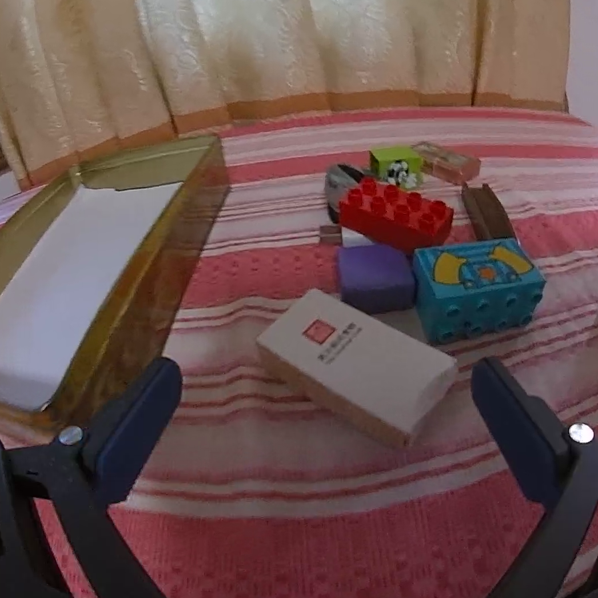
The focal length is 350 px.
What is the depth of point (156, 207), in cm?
29.6
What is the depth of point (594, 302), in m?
0.172
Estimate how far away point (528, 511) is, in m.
0.091
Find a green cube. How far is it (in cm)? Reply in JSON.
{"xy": [395, 164], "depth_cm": 28.1}
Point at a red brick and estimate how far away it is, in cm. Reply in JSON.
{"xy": [395, 212], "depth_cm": 19.0}
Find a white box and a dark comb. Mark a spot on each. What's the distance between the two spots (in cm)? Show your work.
White box: at (355, 364), depth: about 13.2 cm
Dark comb: at (487, 212), depth: about 23.4 cm
Gap across the image: about 13.1 cm
Depth gap = 23.4 - 13.2 = 10.2 cm
Distance = sqrt(gap across the image^2 + depth gap^2) = sqrt(13.1^2 + 10.2^2) = 16.6 cm
